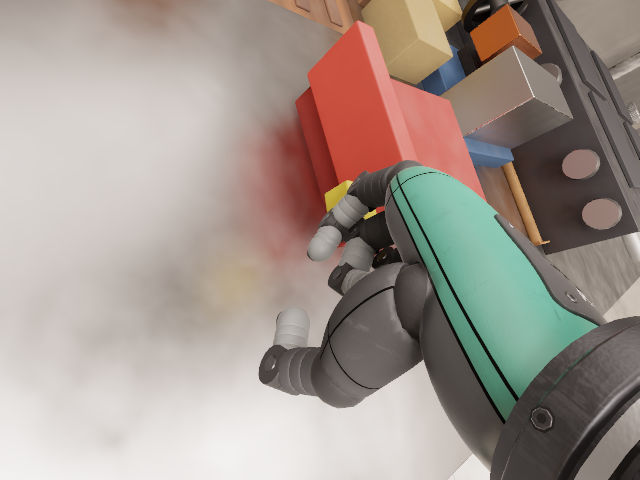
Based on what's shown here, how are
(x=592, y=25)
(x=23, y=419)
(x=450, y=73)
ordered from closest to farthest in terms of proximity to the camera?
(x=23, y=419), (x=450, y=73), (x=592, y=25)

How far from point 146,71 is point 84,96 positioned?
0.156 ft

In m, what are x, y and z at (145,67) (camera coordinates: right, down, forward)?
(-0.117, -0.116, 0.241)

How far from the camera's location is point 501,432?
0.218 ft

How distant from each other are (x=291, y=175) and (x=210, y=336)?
14.4cm

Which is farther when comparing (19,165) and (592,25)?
(592,25)

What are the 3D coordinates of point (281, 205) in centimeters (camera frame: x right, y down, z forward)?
(-3.0, -2.7, 27.9)

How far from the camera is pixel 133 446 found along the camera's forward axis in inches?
6.81

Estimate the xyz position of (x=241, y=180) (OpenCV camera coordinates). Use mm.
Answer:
(-57, -43, 262)

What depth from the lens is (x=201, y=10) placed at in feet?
0.947

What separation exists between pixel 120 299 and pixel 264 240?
3.94 inches

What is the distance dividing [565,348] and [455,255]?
1.26 inches

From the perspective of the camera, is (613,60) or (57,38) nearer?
(57,38)

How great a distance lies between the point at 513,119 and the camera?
458 millimetres

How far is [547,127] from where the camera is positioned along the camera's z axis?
52.6 centimetres

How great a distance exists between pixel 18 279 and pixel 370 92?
22.5 centimetres

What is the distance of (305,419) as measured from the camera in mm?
235

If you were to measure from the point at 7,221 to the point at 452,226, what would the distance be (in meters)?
0.197

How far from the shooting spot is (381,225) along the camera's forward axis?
170mm

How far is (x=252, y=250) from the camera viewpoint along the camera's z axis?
24.9 cm

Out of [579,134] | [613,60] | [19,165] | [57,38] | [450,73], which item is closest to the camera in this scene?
[19,165]

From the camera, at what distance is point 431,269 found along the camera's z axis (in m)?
0.094
